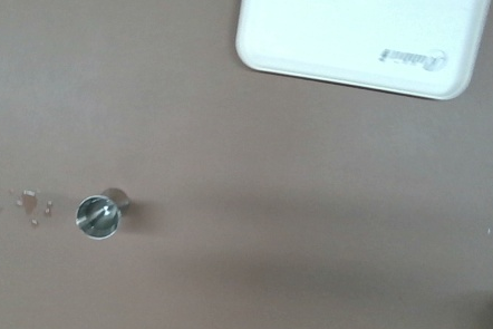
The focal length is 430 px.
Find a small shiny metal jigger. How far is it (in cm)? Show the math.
Location: (100, 213)
Opposite edges: (89, 197), (118, 227)
Size in the image = sqrt((118 - 89)**2 + (227 - 197)**2) = 42 px
Real size ~ 4.5 cm
Depth = focal length * real size / size in the image = 430 * 4.5 / 42 = 46.1 cm
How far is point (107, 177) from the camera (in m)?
0.575
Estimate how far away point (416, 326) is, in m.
0.630
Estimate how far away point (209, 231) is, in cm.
59.4
